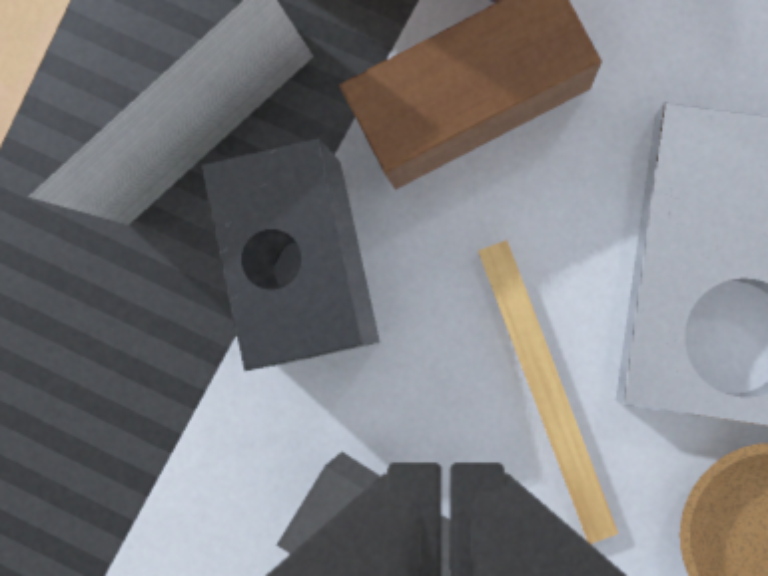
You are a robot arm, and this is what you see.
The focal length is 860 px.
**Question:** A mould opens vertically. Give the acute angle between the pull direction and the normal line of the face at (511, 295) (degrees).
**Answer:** ~0°

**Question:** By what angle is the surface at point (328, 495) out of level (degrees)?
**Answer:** ~0°

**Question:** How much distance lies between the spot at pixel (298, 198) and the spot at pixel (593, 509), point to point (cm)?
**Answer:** ~15.2 cm

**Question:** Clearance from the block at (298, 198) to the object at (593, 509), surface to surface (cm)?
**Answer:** ~4.3 cm

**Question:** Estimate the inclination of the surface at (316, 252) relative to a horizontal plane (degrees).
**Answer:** ~0°

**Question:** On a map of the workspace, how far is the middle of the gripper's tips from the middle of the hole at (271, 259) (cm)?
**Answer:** ~7.9 cm

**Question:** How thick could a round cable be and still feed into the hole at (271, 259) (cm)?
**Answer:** ~2.0 cm

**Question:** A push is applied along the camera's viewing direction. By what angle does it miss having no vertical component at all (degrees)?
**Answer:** ~82°

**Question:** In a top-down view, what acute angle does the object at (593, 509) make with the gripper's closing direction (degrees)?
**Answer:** ~70°

